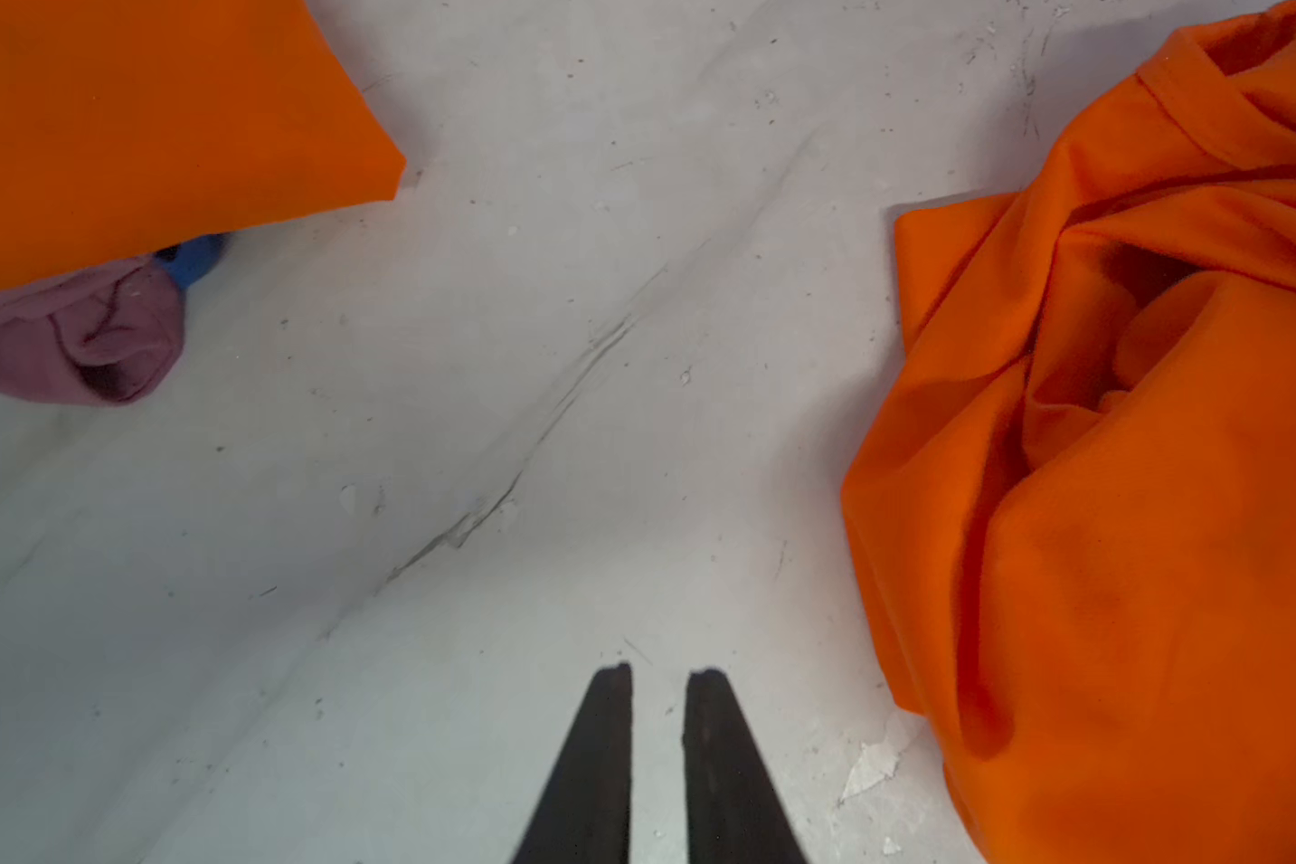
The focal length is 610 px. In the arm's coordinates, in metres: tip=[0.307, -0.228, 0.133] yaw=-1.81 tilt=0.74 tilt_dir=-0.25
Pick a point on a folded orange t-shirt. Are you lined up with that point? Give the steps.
Folded orange t-shirt: pixel (49, 59)
Going straight down, the gripper lands at: (666, 617)
Error right in the picture ~ -0.171 m
Error up in the picture ~ 0.146 m
Picture right, in the arm's axes = (cos(yaw), sin(yaw)) = (cos(-1.81), sin(-1.81)) = (-0.237, -0.972)
Picture up, in the arm's axes = (-sin(yaw), cos(yaw)) = (0.972, -0.237)
Move = error right * picture right + error up * picture up = -0.171 * (-0.237, -0.972) + 0.146 * (0.972, -0.237) = (0.182, 0.132) m
Goal = tip + move = (0.307, -0.228) + (0.182, 0.132) = (0.489, -0.096) m
Length of the move = sqrt(0.182**2 + 0.132**2) = 0.225 m
Lined up (within 0.02 m)? 0.225 >= 0.02, so no
